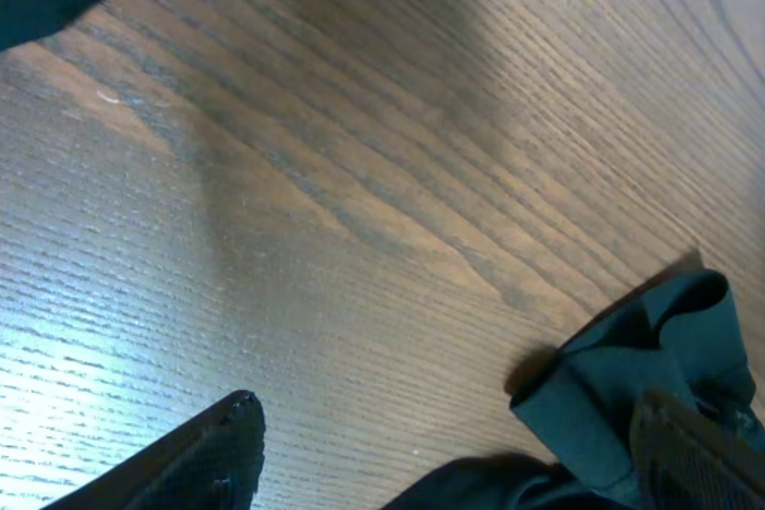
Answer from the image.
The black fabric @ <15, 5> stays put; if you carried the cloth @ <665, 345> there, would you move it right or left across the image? left
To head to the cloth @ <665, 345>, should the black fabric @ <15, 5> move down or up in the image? down
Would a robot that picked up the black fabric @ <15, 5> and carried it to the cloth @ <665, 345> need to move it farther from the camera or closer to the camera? farther
